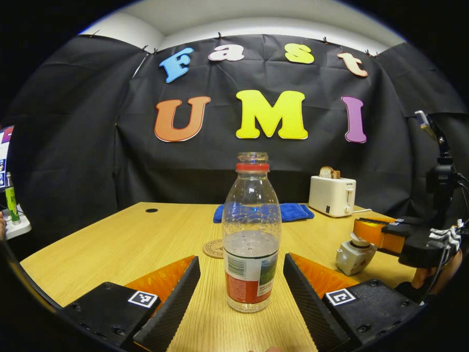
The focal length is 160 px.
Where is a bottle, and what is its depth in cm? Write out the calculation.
Location: (252, 215)
Edge pixels: (222, 232), (280, 232)
Apparent size = 280 - 222 = 58 px
Physical size ≈ 5.5 cm
Depth = focal length × physical size / apparent size = 160 × 5.5 / 58 = 15.2 cm
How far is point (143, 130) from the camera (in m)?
0.69
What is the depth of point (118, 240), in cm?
31.4
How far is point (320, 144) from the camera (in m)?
0.66
